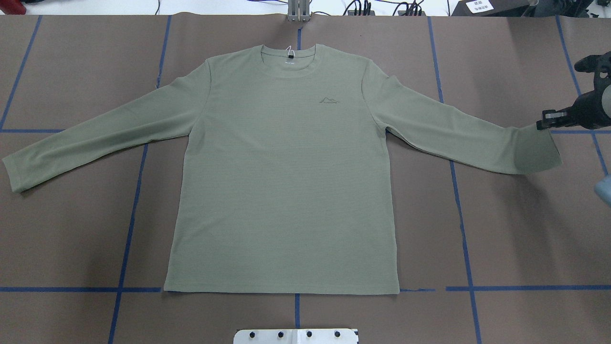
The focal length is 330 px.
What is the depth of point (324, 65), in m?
0.975
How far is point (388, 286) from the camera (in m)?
0.755
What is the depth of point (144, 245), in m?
0.788
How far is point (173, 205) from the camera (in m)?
0.824
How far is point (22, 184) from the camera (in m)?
0.818
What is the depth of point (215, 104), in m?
0.920
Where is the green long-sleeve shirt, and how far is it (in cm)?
(284, 185), 84.5 cm
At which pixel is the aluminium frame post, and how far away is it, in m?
(298, 11), 0.991 m
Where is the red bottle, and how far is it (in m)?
(9, 7), 1.118 m
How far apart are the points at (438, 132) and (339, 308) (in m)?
0.521
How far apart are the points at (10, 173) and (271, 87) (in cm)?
69.3
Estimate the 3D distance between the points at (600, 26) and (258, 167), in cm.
113.1
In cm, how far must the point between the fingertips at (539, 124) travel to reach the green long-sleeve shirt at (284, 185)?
62.5
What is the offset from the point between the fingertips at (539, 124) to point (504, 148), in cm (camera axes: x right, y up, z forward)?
-2.7, -5.0, 9.3
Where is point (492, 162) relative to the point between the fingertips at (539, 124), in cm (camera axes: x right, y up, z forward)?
-6.9, -8.6, 7.5
